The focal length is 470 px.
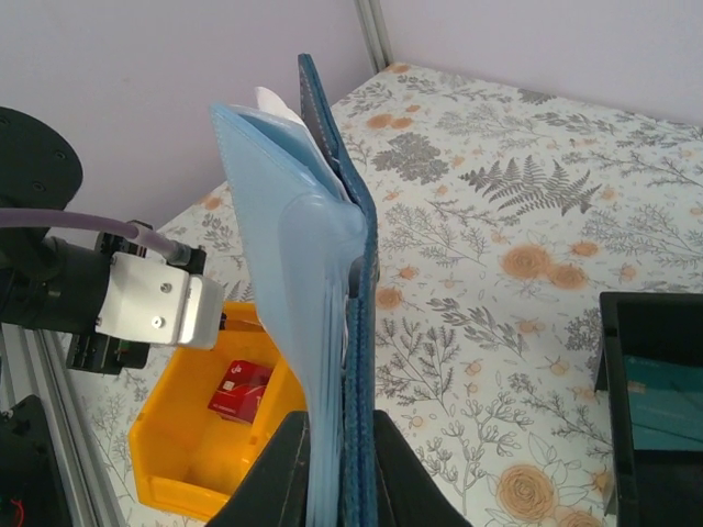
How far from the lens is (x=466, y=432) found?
381 millimetres

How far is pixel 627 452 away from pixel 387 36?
0.78 meters

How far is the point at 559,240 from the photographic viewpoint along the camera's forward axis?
0.48m

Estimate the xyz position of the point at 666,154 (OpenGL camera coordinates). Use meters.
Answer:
(0.339, 0.118, -0.519)

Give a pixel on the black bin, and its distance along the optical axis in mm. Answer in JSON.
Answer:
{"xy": [611, 363], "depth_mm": 304}

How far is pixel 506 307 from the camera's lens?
44.7 cm

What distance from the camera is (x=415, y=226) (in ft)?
1.82

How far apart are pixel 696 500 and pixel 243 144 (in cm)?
36.5

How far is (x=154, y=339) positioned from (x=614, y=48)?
58.5 cm

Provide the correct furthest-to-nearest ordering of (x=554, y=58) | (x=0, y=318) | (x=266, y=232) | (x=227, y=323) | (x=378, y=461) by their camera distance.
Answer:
(x=554, y=58) → (x=227, y=323) → (x=0, y=318) → (x=266, y=232) → (x=378, y=461)

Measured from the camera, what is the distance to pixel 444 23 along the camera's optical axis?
2.381 ft

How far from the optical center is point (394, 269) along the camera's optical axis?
519 mm

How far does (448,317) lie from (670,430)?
0.630ft

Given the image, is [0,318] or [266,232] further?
[0,318]

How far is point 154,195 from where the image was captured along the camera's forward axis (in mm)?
736

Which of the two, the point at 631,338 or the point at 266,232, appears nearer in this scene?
the point at 266,232

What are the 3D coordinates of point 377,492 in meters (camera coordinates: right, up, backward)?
(0.004, -0.033, -0.067)

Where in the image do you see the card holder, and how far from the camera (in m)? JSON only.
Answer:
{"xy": [358, 331], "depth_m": 0.079}

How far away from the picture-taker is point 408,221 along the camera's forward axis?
22.25 inches
